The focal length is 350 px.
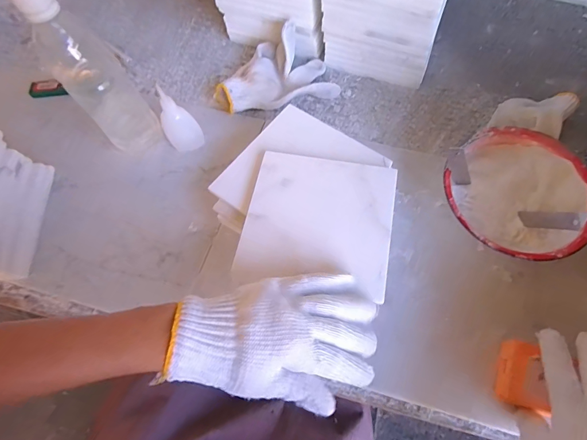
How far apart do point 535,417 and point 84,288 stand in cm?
49.4

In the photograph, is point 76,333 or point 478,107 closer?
point 76,333

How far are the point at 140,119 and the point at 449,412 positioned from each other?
49.7 centimetres

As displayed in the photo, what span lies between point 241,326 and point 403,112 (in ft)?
1.300

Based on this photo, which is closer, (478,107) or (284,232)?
(284,232)

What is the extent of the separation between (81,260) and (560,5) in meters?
0.829

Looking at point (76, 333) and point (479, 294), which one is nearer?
point (76, 333)

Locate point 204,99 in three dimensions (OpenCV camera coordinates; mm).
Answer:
(-130, -178, 536)

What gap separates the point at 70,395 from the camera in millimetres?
1091

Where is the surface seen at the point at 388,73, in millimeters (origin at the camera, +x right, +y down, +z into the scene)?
(143, -219, 521)

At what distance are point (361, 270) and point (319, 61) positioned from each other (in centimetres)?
36.0

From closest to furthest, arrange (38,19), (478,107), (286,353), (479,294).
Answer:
(286,353) < (38,19) < (479,294) < (478,107)

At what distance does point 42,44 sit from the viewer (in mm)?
348

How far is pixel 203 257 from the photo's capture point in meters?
0.419

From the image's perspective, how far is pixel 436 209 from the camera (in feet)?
1.387

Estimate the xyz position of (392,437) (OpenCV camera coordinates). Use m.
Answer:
(0.292, 0.639, 0.981)

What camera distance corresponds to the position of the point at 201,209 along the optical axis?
44.8cm

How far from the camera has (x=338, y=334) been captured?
281 millimetres

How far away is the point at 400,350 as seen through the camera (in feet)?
1.203

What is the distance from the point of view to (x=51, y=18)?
323 mm

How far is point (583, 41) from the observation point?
536mm

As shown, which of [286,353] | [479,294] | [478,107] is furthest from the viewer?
[478,107]

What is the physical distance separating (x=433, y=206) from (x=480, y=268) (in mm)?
91
